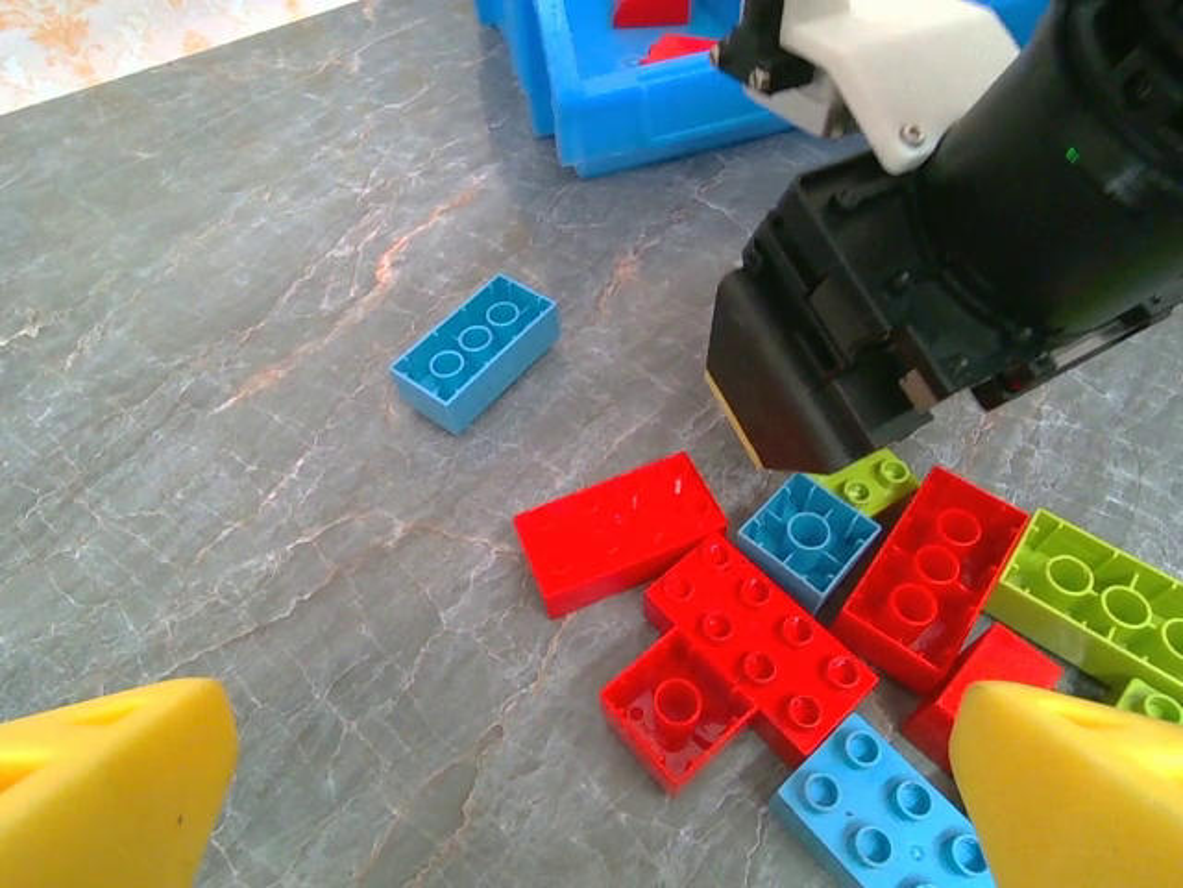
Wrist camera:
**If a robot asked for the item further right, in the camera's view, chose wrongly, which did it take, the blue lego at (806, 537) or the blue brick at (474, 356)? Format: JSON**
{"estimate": "the blue brick"}

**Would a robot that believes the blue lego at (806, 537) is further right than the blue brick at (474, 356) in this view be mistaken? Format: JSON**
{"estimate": "no"}

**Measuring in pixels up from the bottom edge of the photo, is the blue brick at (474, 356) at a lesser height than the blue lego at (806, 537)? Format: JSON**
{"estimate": "no"}

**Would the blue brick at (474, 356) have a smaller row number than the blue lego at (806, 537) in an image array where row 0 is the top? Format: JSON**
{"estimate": "yes"}

